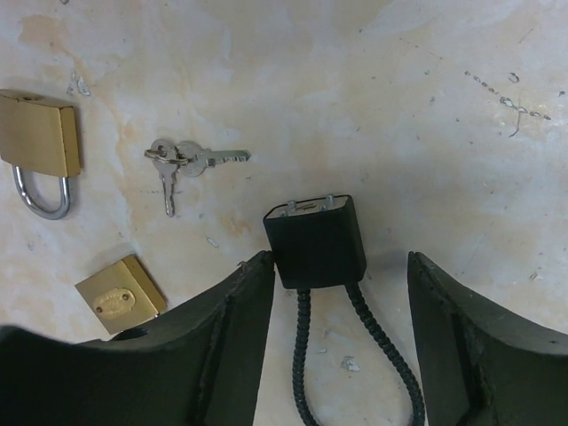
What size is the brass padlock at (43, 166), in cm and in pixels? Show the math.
True span ≈ 5.8 cm
Edge pixels: (29, 93), (53, 219)
Apparent span = √((53 − 29)² + (219 − 93)²) = 128 px
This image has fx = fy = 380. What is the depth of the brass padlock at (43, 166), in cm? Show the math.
Depth = focal length × true span / apparent span = 380 × 5.8 / 128 = 17.2 cm
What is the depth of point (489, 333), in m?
0.07
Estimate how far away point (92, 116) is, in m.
0.17
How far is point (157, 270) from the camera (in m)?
0.19
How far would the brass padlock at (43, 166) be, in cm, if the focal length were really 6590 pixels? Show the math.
Depth = focal length × true span / apparent span = 6590 × 5.8 / 128 = 298.6 cm
